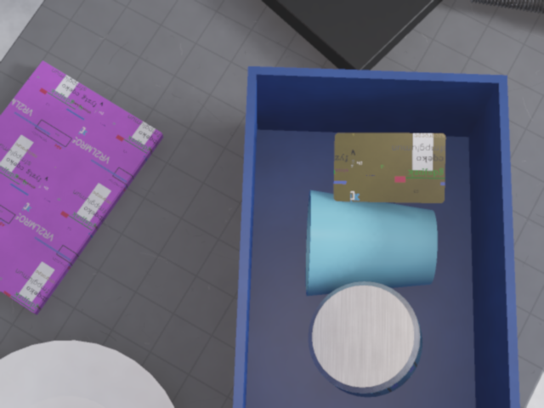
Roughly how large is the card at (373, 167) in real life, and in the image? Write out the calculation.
Real span ≈ 8.6 cm
Edge pixels: (334, 167), (445, 168)
Span in pixels = √((445 − 334)² + (168 − 167)²) = 111 px
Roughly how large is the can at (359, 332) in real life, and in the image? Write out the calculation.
Real span ≈ 8.7 cm
Edge pixels: (324, 298), (407, 380)
Span in pixels = √((407 − 324)² + (380 − 298)²) = 117 px
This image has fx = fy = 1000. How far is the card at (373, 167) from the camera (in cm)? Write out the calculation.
Distance from the camera = focal length × real span ÷ span in pixels = 1000 × 8.6 ÷ 111 = 77.5 cm
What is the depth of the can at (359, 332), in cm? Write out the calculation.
Distance from the camera = focal length × real span ÷ span in pixels = 1000 × 8.7 ÷ 117 = 74.4 cm
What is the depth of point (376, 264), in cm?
77.5
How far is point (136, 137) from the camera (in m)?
0.871
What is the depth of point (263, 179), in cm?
86.8
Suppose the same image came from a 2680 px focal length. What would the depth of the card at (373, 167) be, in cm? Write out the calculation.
Distance from the camera = focal length × real span ÷ span in pixels = 2680 × 8.6 ÷ 111 = 207.6 cm
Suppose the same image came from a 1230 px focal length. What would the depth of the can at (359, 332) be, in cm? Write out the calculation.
Distance from the camera = focal length × real span ÷ span in pixels = 1230 × 8.7 ÷ 117 = 91.5 cm
